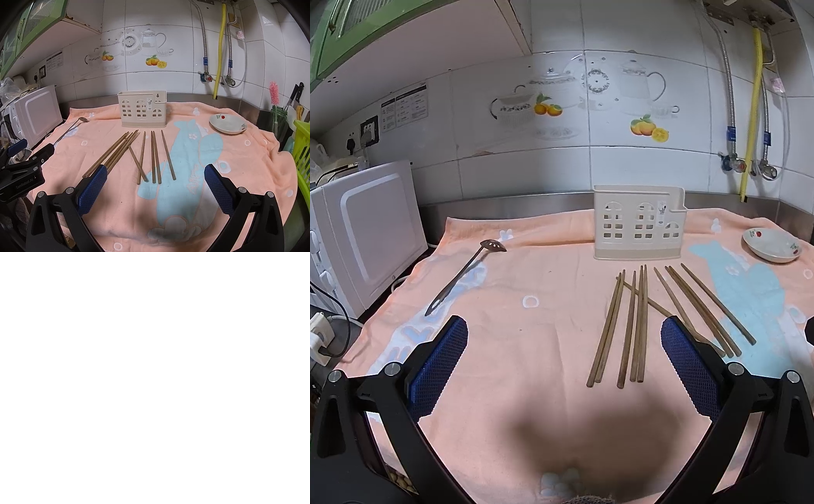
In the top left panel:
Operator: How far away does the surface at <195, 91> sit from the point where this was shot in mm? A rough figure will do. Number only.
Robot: 558
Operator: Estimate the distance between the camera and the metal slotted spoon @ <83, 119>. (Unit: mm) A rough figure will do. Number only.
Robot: 535
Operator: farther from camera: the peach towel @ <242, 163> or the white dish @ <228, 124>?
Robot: white dish
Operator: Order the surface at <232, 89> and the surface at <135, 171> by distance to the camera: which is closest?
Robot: surface at <135, 171>
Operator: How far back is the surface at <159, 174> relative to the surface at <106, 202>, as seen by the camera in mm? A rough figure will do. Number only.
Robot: 72
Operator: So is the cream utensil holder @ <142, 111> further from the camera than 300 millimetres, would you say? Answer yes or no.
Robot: Yes.
